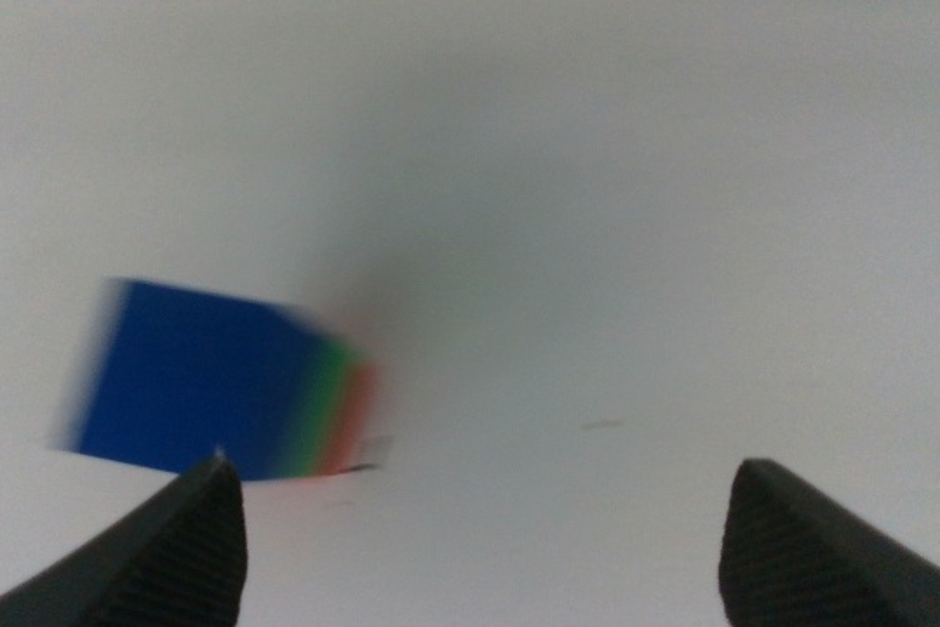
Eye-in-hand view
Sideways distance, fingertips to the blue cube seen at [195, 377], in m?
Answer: left 0.079 metres
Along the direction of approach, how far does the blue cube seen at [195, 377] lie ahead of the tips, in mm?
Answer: 115 millimetres
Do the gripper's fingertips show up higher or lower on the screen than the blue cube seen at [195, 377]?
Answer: lower
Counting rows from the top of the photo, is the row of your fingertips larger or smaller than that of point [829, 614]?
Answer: smaller
